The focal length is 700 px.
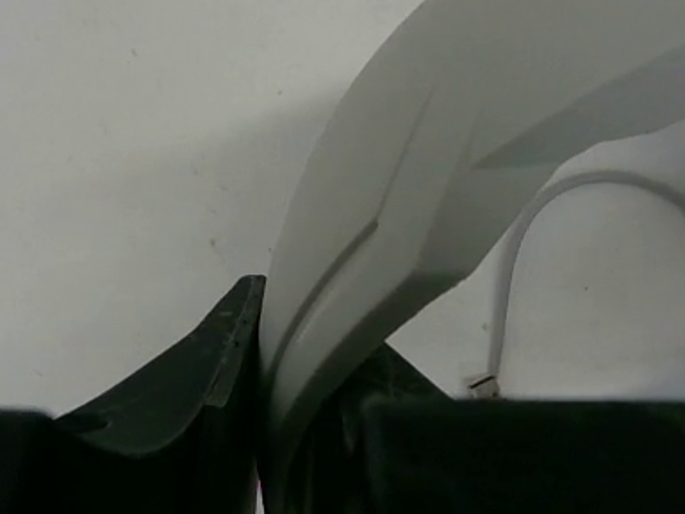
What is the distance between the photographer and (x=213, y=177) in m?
0.308

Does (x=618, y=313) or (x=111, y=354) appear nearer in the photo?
(x=618, y=313)

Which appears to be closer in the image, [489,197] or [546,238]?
[489,197]

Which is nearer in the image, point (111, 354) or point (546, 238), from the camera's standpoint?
point (546, 238)

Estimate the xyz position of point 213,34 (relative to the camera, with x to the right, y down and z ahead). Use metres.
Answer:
(-0.056, -0.095, 0.292)

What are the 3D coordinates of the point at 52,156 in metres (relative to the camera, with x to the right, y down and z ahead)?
(-0.141, -0.049, 0.330)

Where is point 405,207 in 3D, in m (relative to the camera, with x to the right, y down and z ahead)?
(0.007, -0.005, 0.078)

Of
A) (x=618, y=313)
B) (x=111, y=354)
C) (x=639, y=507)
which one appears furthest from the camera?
(x=111, y=354)

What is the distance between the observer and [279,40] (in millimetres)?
285

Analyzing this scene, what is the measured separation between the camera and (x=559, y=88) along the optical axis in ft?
0.221

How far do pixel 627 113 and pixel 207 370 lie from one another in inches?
2.36

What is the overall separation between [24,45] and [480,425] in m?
0.345

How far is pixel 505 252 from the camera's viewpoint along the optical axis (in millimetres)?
278

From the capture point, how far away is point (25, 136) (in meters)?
0.332

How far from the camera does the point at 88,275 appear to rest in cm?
34.0

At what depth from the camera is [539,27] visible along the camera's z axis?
0.071m

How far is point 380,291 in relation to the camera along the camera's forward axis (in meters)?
0.081

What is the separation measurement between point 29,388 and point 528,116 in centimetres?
36.1

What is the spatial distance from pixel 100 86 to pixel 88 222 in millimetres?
66

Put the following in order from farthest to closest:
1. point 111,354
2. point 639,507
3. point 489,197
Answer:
1. point 111,354
2. point 489,197
3. point 639,507

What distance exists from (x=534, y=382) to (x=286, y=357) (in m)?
0.214

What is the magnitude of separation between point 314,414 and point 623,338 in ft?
0.683

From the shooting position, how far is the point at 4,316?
1.189 ft
